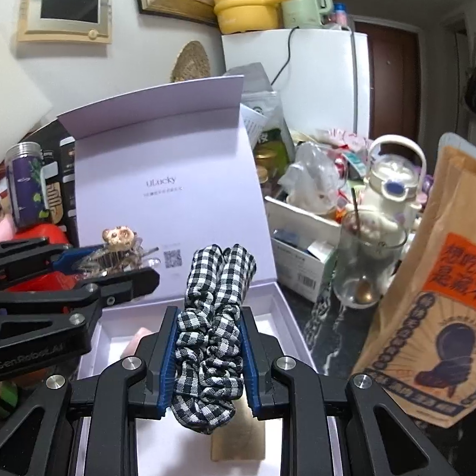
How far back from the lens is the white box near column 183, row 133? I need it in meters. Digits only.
0.289
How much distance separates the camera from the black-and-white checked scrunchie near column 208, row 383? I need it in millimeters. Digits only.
85
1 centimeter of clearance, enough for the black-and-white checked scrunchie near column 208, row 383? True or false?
false
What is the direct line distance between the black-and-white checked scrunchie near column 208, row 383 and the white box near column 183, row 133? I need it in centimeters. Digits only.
27.8
